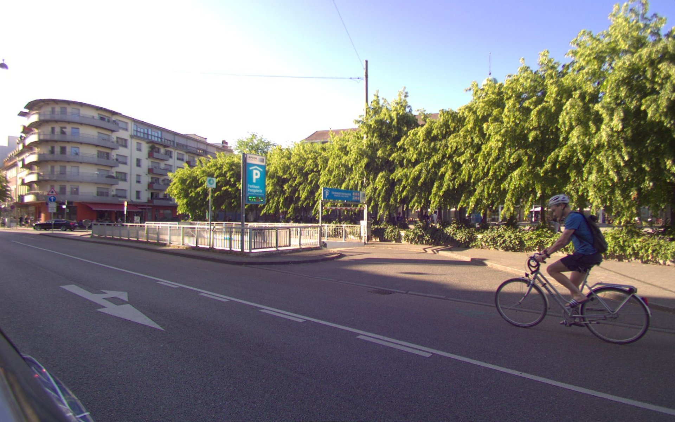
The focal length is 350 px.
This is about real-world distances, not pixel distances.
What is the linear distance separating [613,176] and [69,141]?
62139 mm

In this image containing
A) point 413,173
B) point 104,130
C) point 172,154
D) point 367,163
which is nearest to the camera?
point 413,173

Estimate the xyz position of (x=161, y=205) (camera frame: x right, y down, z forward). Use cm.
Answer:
(-3195, -73, 6554)

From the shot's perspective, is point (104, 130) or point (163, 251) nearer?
point (163, 251)

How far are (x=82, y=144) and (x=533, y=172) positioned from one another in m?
59.5

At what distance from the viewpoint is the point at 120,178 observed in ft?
193

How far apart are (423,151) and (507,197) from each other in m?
4.83

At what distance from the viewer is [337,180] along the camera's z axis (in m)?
23.3

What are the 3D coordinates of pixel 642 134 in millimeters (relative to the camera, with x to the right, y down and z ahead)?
(9282, -2190, 10490)

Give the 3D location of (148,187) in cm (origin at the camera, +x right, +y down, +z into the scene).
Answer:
(-3370, -401, 6417)

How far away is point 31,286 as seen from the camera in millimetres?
7653

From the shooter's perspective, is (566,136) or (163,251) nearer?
(566,136)

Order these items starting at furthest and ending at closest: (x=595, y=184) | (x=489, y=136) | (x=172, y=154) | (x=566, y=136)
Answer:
(x=172, y=154), (x=489, y=136), (x=566, y=136), (x=595, y=184)

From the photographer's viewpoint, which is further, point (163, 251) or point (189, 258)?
point (163, 251)

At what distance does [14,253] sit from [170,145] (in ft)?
194

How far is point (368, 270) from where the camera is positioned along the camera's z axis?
10804 mm

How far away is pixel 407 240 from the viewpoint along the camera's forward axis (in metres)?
19.1

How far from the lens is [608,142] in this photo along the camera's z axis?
10.7m

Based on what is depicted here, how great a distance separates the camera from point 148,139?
6426 centimetres

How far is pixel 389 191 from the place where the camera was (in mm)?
19530

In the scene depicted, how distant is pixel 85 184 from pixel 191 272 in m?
54.2

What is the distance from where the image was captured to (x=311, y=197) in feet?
88.0

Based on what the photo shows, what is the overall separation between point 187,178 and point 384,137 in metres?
23.0
